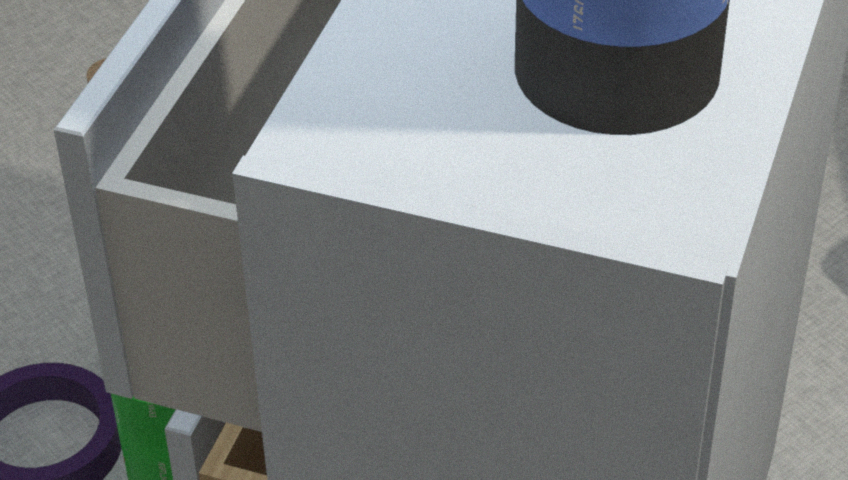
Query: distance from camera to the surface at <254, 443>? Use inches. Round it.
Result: 34 inches
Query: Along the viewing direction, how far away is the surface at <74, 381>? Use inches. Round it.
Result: 48 inches
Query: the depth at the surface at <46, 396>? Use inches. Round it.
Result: 48 inches
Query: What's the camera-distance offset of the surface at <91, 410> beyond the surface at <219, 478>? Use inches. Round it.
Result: 16 inches
